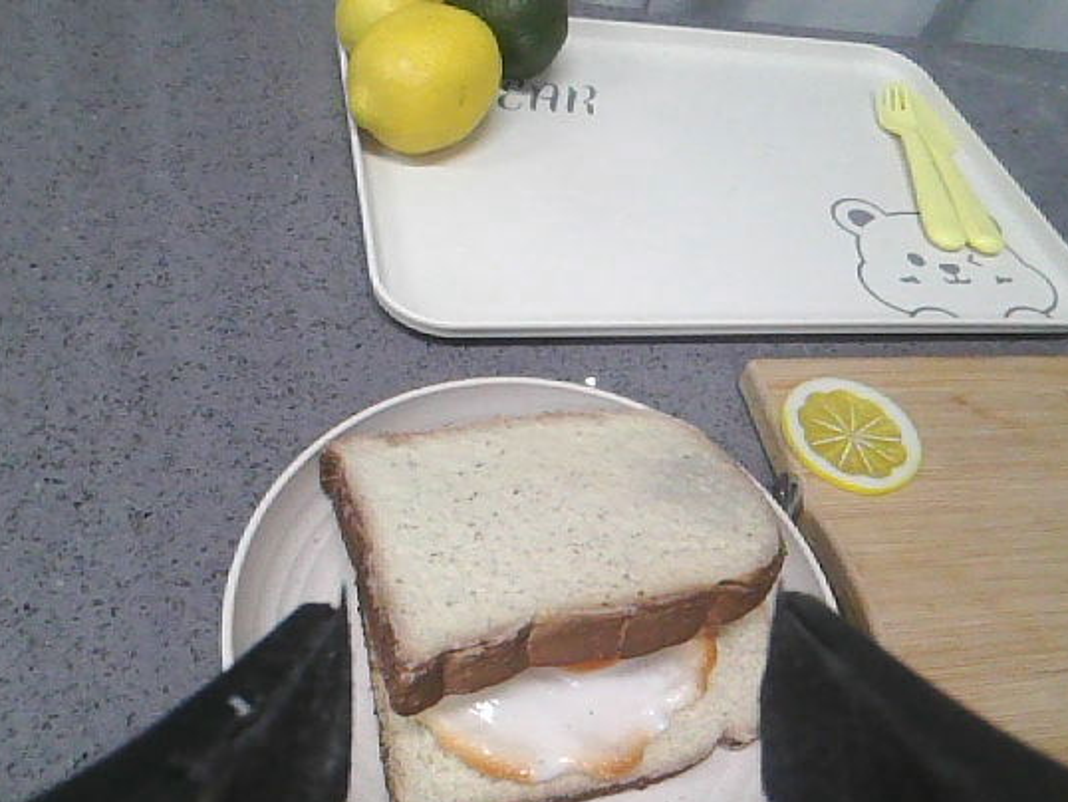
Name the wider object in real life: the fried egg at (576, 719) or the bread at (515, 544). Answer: The bread
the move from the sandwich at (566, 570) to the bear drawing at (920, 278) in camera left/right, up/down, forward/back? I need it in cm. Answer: Right by 18.6 cm, up by 12.1 cm, forward by 21.5 cm
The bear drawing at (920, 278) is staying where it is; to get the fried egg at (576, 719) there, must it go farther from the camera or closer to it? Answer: Farther
